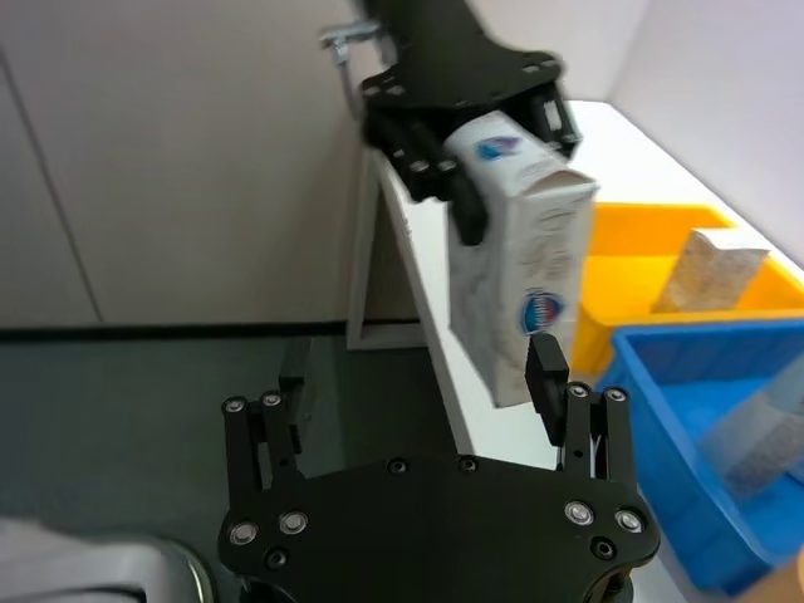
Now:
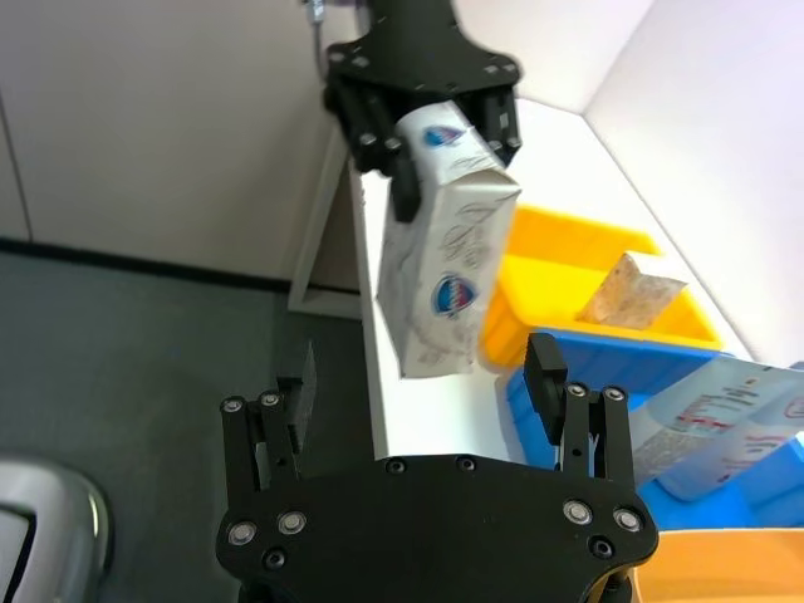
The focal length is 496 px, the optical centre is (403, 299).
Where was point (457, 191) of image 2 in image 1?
[530, 201]
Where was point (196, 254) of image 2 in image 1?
[251, 311]
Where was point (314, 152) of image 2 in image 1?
[347, 192]
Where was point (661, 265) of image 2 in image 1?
[736, 237]
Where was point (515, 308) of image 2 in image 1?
[591, 312]
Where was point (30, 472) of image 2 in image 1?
[133, 550]
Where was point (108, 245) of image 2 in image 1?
[169, 317]
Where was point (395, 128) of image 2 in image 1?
[443, 149]
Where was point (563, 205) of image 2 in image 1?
[610, 195]
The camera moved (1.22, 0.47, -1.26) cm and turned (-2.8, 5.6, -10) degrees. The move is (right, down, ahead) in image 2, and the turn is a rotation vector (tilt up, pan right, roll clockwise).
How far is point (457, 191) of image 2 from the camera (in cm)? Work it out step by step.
Same point in image 1: (530, 201)
Lens distortion: small
With the camera's turn undone = (530, 201) rotated by (2.8, -5.6, 10) degrees = (498, 197)
Parallax in x = 498 - 457 = 41 px
Pixels from centre = 498 - 403 = 95 px
Depth = (focal length · move right - pixels from centre · move ahead) / parallax = (496 · 1.22 - 95 · (-1.26)) / 41 = (605.12 - (-119.7)) / 41 = 724.82 / 41 = 17.7 cm
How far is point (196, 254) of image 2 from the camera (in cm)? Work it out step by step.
Same point in image 1: (251, 311)
Lens distortion: small
With the camera's turn undone = (251, 311) rotated by (2.8, -5.6, 10) degrees = (199, 255)
Parallax in x = 199 - 196 = 3 px, too small to triangulate
Depth by eye ≈ 124.6 cm
